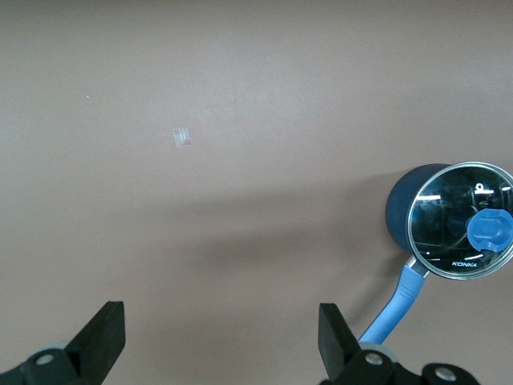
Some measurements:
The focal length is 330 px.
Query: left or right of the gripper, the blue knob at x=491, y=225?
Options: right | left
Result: right
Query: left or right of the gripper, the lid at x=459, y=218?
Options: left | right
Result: right
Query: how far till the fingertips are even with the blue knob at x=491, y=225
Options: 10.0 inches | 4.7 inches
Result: 10.0 inches
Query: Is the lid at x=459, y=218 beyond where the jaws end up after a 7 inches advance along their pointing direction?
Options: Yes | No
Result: Yes
